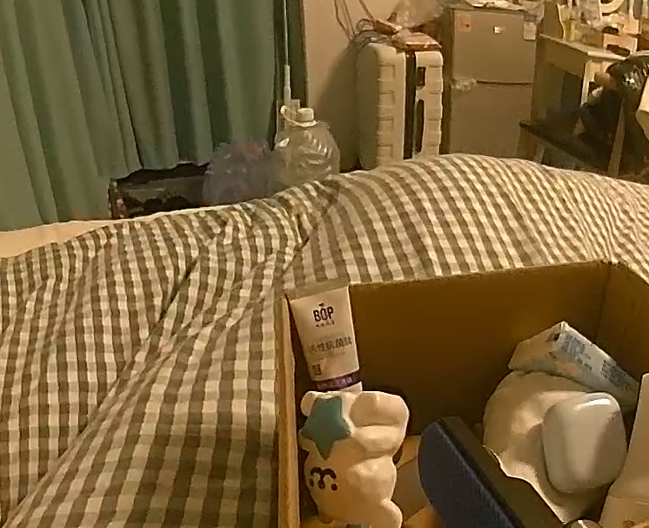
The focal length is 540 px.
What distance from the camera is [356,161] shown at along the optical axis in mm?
2493

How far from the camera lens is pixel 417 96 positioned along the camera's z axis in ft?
6.503

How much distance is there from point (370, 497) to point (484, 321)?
0.138m

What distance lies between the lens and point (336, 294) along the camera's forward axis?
0.278 metres

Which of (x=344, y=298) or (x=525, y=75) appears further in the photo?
(x=525, y=75)

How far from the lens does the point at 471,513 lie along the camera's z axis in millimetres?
89

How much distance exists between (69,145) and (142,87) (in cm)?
70.1

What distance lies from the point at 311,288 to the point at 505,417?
0.130 metres

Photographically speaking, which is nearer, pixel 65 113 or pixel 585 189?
pixel 585 189

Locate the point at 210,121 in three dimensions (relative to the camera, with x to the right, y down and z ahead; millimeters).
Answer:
(-513, -666, 2404)

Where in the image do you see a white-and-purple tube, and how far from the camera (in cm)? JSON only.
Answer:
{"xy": [330, 338], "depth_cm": 27.9}

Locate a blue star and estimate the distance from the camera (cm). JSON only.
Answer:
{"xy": [329, 424], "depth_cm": 22.2}

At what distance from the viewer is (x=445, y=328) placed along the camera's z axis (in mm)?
308

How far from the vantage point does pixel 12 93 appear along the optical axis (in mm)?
1244

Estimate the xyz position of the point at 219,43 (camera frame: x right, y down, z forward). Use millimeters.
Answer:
(-427, -977, 2199)

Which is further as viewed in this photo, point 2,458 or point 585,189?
point 585,189

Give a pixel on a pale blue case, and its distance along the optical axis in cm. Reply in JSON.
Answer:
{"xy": [582, 443], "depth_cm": 23.2}

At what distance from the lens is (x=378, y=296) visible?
296 millimetres

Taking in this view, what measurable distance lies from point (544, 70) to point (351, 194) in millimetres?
1989

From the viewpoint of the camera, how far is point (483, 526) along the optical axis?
8.5 centimetres
